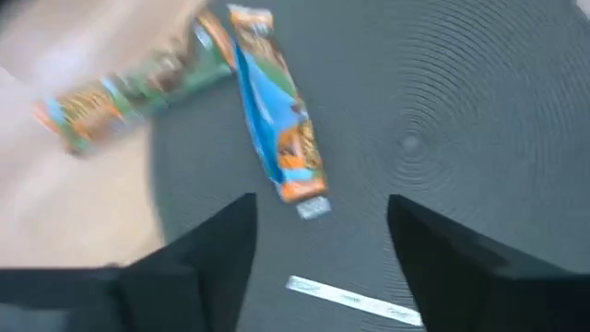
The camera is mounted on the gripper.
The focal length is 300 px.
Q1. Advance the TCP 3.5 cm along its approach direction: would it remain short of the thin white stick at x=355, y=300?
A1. yep

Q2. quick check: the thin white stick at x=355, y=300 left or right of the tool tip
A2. right

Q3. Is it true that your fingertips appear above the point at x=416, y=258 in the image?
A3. yep

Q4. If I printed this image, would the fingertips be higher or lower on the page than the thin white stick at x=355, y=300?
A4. higher

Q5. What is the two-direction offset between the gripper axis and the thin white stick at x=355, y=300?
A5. 3.2 cm to the right, then 10.6 cm down

